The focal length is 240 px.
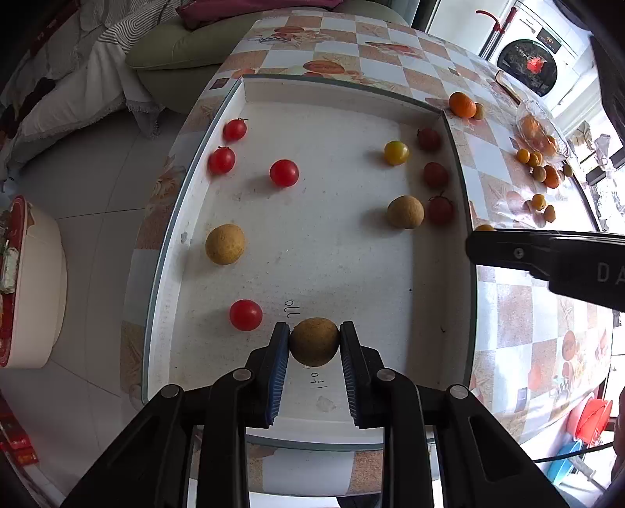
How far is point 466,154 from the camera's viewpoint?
0.711ft

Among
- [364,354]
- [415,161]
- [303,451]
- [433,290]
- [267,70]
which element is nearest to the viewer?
[364,354]

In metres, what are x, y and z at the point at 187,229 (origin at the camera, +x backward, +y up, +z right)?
(-0.159, 0.027, -0.094)

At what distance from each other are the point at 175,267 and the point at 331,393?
0.452ft

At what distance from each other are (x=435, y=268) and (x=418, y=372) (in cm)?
8.3

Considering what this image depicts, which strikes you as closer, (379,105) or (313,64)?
(379,105)

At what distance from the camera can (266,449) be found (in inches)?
5.26

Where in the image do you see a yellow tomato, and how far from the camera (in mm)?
(395, 152), 181 mm

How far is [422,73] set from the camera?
256mm

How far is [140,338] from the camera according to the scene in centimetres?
14.9

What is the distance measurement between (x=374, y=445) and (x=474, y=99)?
460mm

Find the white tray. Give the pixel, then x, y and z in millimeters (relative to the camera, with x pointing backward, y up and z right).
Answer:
[332, 254], at (-170, 8, 13)

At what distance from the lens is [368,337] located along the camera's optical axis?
158 millimetres

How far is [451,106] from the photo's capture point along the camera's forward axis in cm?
22.6

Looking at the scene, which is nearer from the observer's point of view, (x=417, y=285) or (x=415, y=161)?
(x=417, y=285)

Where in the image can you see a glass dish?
[541, 129]

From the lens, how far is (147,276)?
0.162 metres

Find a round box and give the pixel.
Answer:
(35, 281)

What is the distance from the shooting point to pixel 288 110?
20.6 centimetres

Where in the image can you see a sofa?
[176,51]

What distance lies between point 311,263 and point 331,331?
64 millimetres

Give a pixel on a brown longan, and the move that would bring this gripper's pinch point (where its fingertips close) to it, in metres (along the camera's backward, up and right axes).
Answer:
[315,342], offset (0.021, -0.001, 0.000)

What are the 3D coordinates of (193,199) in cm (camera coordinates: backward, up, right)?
(-15.8, 5.0, -9.0)
